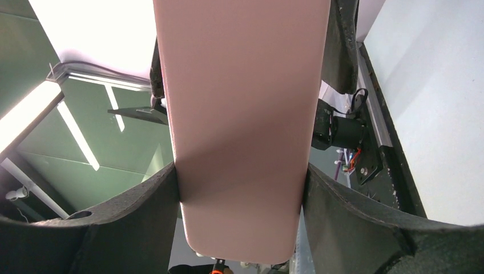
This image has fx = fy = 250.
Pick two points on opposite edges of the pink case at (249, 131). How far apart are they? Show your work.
Physical span ≈ 6.6 cm
Endpoints: (170, 131), (311, 131)
Apparent span = 311 - 170 = 141 px
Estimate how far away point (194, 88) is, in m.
0.107
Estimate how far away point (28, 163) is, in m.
2.015
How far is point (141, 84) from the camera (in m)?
0.874
